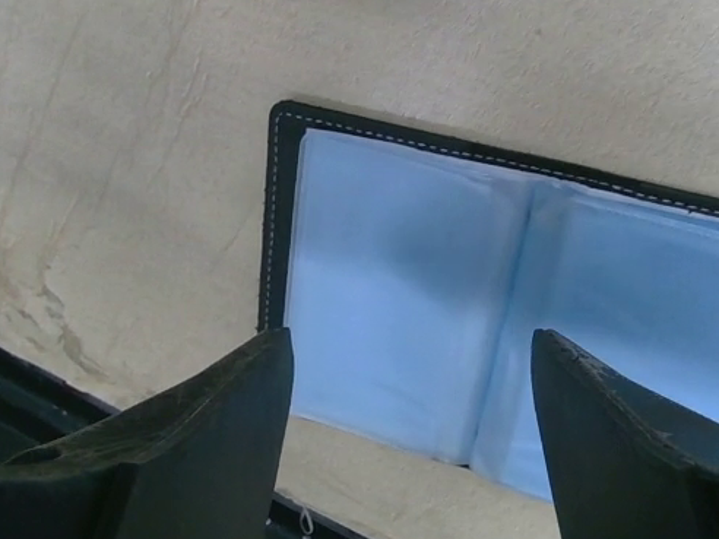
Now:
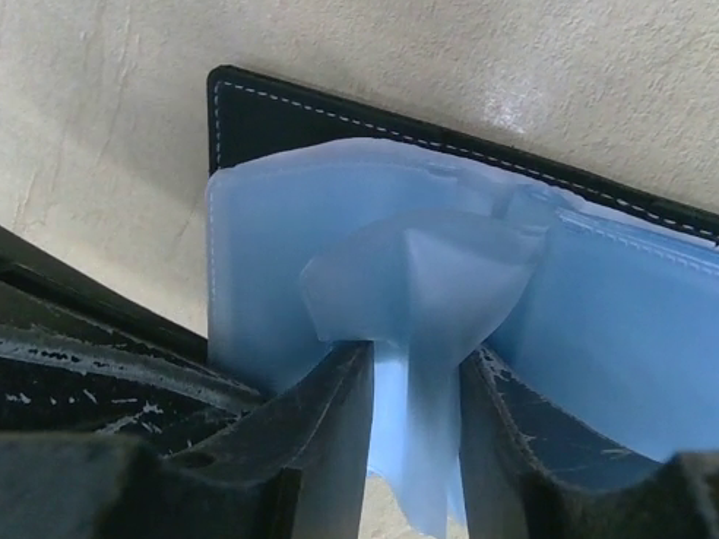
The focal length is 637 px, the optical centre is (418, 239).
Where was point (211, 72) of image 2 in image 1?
[274, 105]
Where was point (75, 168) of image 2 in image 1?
[122, 193]
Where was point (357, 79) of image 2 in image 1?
[409, 109]
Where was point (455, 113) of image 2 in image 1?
[491, 134]
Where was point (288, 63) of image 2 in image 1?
[348, 96]
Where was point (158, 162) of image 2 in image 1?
[212, 184]
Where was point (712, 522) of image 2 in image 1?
on the gripper
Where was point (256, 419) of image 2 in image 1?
on the gripper
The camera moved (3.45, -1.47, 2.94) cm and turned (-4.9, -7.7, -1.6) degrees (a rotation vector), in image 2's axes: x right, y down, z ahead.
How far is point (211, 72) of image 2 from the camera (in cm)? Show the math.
Same point in image 1: (274, 105)
Lens distortion: small
With the camera's turn undone = (274, 105) rotated by (4.9, 7.7, 1.6) degrees = (364, 47)
Shift in x = 364 − 211 = 153 px
Pixels from centre = 364 − 418 = -54 px
Depth = (focal length × move right − pixels from centre × move ahead) ÷ shift = (637 × 3.45 − (-54) × 2.94) ÷ 153 = (2197.65 − (-158.76)) ÷ 153 = 2356.41 ÷ 153 = 15.4 cm
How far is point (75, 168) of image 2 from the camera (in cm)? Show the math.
Same point in image 1: (122, 193)
Lens distortion: small
With the camera's turn undone = (122, 193) rotated by (4.9, 7.7, 1.6) degrees = (220, 135)
Shift in x = 220 − 75 = 145 px
Pixels from centre = 220 − 418 = -198 px
Depth = (focal length × move right − pixels from centre × move ahead) ÷ shift = (637 × 3.45 − (-198) × 2.94) ÷ 145 = (2197.65 − (-582.12)) ÷ 145 = 2779.77 ÷ 145 = 19.2 cm
